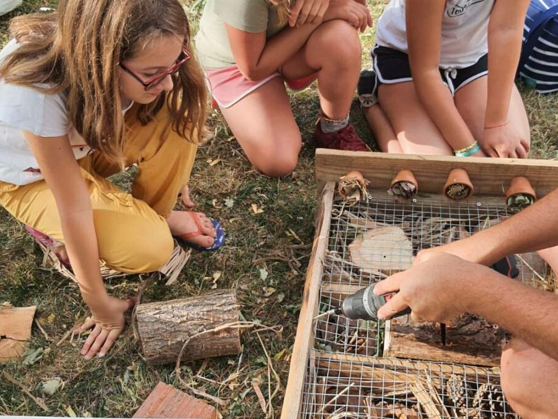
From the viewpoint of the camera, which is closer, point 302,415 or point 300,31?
point 302,415

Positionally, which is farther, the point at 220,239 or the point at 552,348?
the point at 220,239

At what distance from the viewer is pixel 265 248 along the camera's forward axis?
254 centimetres

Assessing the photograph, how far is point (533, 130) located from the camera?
3.03 meters

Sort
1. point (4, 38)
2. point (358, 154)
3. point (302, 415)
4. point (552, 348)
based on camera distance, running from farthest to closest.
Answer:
1. point (4, 38)
2. point (358, 154)
3. point (302, 415)
4. point (552, 348)

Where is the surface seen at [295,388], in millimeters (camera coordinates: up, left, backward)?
(-531, -49, -1701)

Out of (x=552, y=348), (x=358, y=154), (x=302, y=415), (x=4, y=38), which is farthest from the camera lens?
(x=4, y=38)

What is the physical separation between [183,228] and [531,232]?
138cm

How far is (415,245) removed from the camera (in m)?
2.29

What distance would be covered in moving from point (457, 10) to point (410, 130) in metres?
0.57

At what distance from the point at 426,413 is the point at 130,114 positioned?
1490 mm

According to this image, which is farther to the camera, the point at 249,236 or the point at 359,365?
the point at 249,236

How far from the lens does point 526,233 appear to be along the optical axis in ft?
5.59

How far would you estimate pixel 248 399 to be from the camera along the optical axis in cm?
209

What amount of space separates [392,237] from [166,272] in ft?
3.09

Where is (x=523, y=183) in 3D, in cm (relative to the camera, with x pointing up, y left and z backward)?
(10, -94, -220)

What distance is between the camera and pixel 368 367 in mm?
1901

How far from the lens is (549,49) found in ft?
9.94

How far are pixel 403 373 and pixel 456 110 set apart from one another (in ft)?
4.20

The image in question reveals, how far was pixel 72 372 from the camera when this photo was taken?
84.6 inches

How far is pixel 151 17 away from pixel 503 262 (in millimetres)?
1381

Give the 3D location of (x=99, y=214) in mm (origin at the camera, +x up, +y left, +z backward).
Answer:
(-18, 653, -2079)

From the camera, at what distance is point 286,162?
8.81ft
